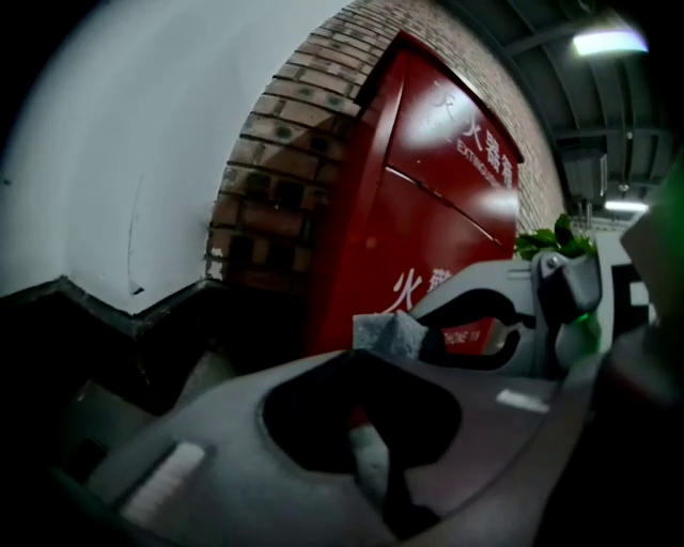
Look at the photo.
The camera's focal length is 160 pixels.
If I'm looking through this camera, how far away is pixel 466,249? about 18.5 cm
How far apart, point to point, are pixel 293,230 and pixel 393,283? about 22.3 cm
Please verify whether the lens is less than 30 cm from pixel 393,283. yes
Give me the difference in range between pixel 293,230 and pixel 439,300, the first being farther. about 18.2 cm
